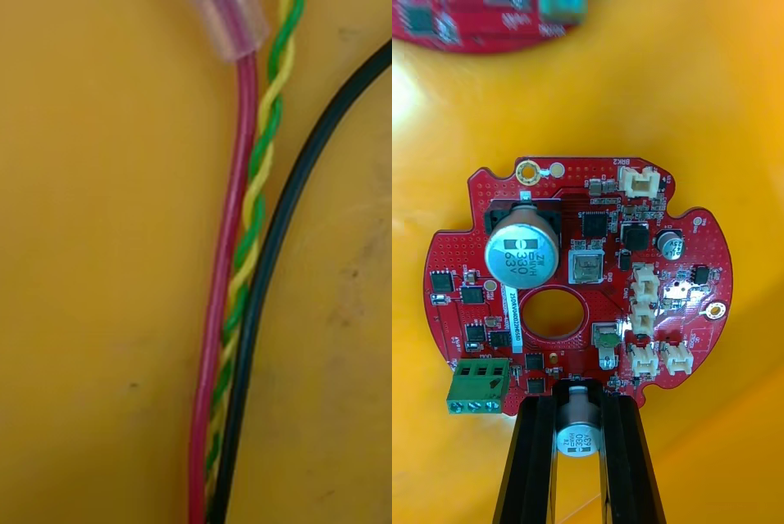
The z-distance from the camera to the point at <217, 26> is 6.8 centimeters.
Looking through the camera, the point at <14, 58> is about 6.9 centimeters away.
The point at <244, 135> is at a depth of 7.2 centimeters.
